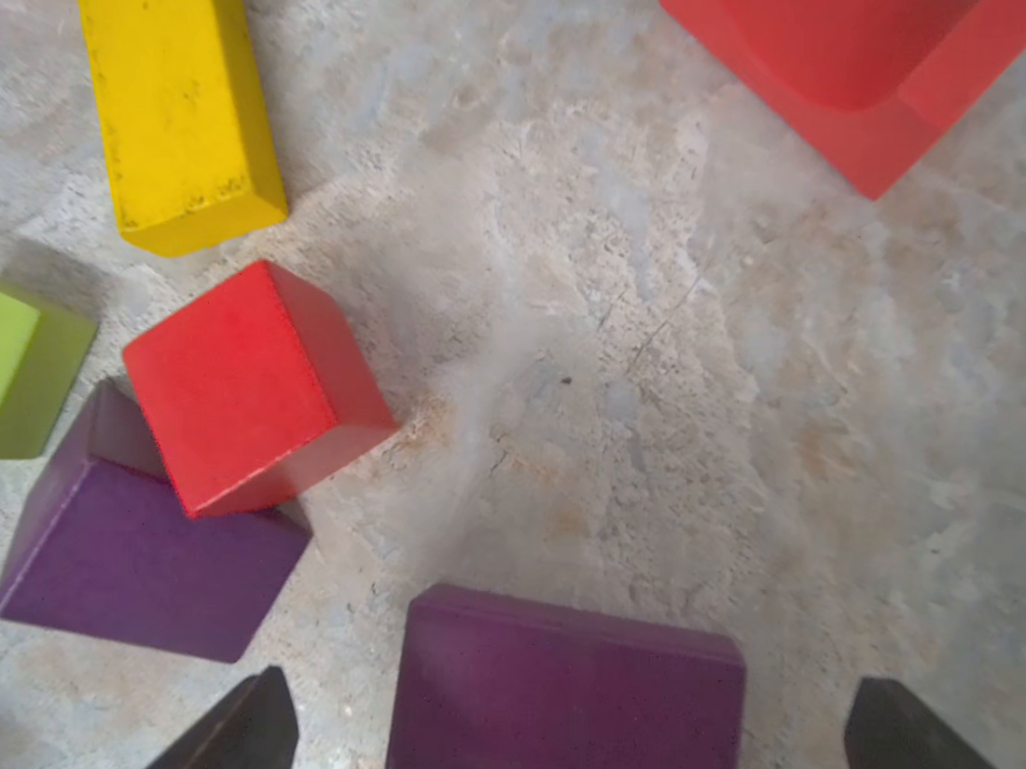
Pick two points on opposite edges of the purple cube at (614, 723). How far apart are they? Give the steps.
Actual span ≈ 5.6 cm
Edge pixels: (399, 683), (739, 747)
Span in pixels = sqrt((739 - 399)^2 + (747 - 683)^2) = 346 px
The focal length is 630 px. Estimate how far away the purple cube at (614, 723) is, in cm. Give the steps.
Distance = focal length * actual span / span in pixels = 630 * 5.6 / 346 = 10.2 cm
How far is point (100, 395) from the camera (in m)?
0.130
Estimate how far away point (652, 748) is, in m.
0.099
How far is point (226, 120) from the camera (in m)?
0.126
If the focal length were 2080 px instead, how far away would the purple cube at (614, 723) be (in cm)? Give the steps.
Distance = focal length * actual span / span in pixels = 2080 * 5.6 / 346 = 33.7 cm
